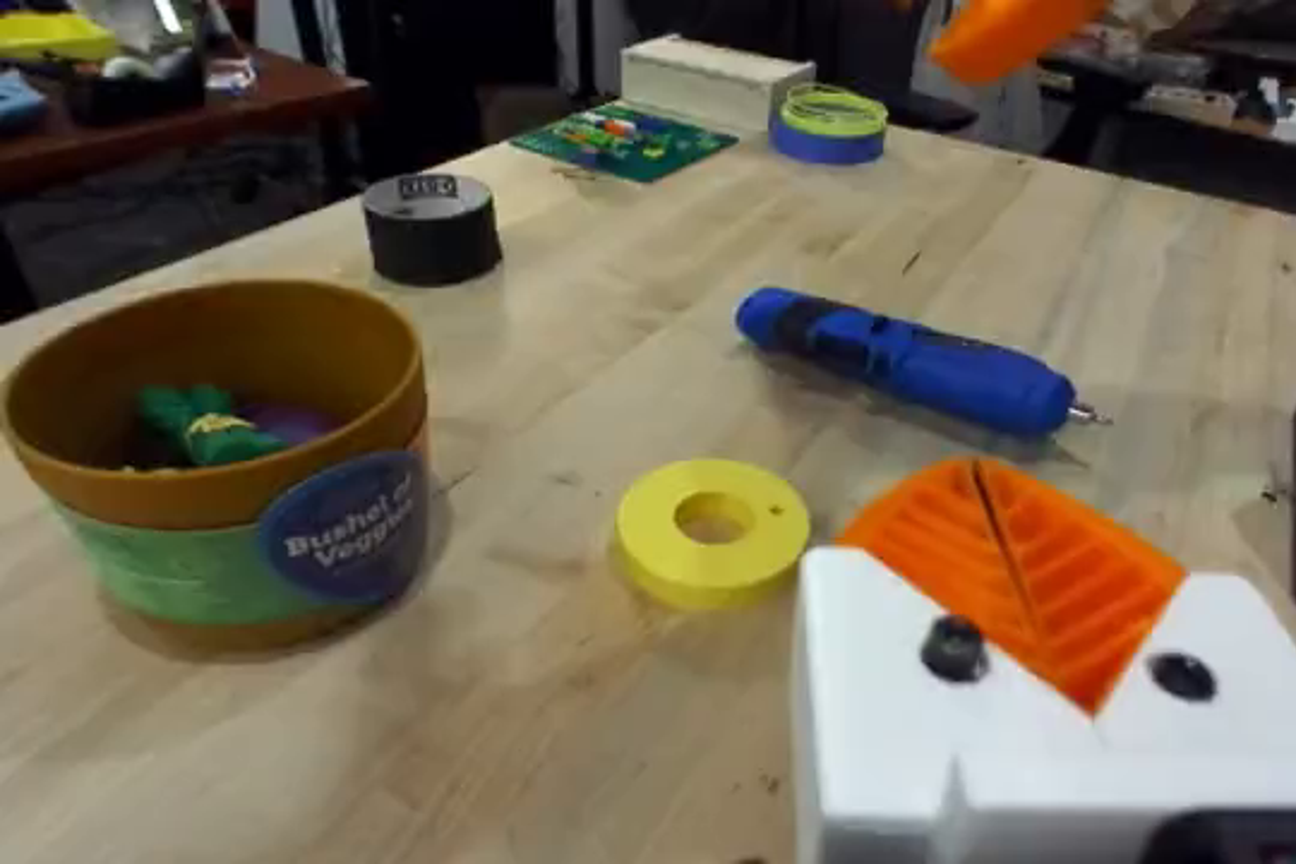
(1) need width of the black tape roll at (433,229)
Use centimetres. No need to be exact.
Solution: ~8 centimetres
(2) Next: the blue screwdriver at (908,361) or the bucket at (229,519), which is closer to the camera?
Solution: the bucket
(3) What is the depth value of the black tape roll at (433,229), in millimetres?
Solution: ~570 millimetres
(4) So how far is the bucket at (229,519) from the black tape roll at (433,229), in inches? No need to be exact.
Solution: ~13 inches
